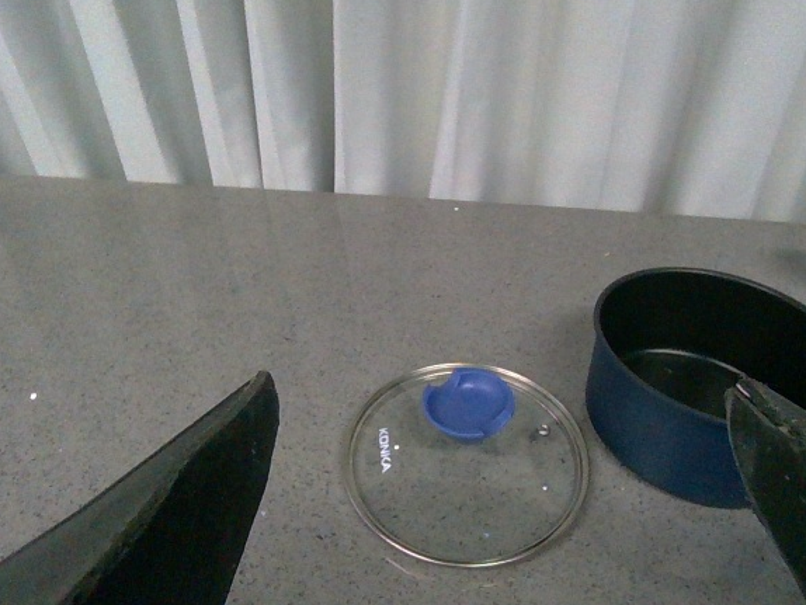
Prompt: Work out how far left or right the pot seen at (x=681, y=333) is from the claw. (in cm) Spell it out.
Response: Right: nineteen centimetres

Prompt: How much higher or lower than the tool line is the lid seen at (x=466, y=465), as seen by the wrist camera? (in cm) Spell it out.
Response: Down: twenty-three centimetres

